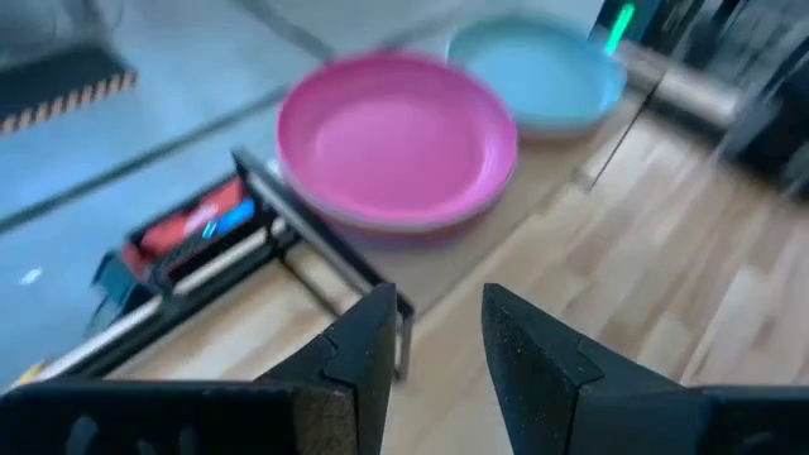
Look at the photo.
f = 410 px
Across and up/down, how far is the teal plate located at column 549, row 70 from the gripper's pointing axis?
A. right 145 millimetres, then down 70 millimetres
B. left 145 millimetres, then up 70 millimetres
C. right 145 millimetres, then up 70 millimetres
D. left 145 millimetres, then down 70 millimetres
C
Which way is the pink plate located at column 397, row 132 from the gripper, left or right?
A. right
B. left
B
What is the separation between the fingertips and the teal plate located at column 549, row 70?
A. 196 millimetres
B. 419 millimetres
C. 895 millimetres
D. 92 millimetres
B
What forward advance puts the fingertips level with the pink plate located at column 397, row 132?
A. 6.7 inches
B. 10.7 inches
B
